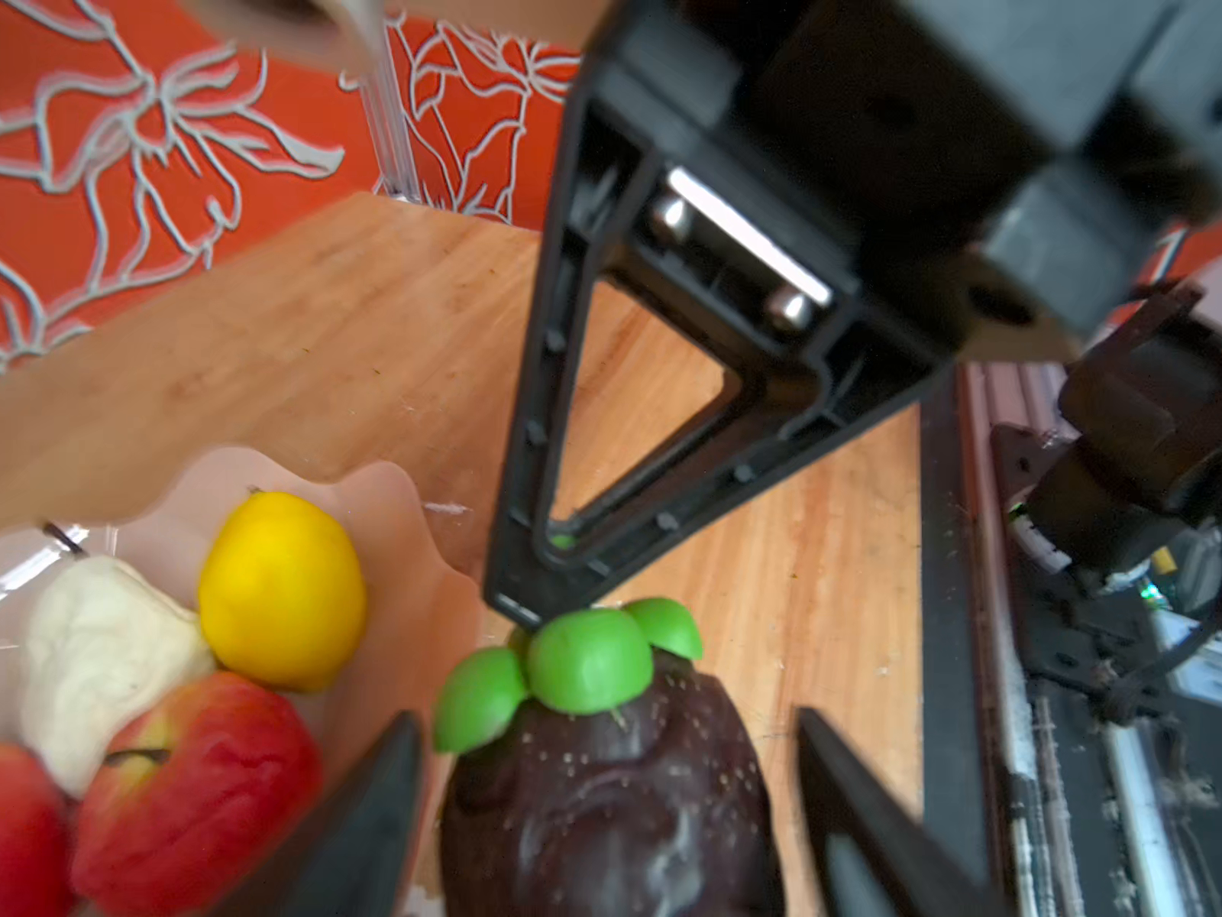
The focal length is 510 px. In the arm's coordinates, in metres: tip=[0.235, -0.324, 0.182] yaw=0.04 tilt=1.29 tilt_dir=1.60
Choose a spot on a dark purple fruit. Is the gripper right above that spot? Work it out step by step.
Dark purple fruit: at (604, 811)
Where the gripper would land: (600, 738)
Gap right in the image ~ 0.000 m
Gap up in the image ~ -0.015 m
Image right, in the arm's axes = (cos(yaw), sin(yaw)) = (cos(0.04), sin(0.04)) = (0.999, 0.040)
Image up, in the arm's axes = (-sin(yaw), cos(yaw)) = (-0.040, 0.999)
Move = gap right * image right + gap up * image up = 0.000 * (0.999, 0.040) + (-0.015) * (-0.040, 0.999) = (0.001, -0.015) m
Goal = tip + move = (0.235, -0.324) + (0.001, -0.015) = (0.236, -0.339) m
Length of the move = sqrt(0.001**2 + (-0.015)**2) = 0.015 m
Lined up (within 0.02 m)? 0.015 < 0.02, so yes
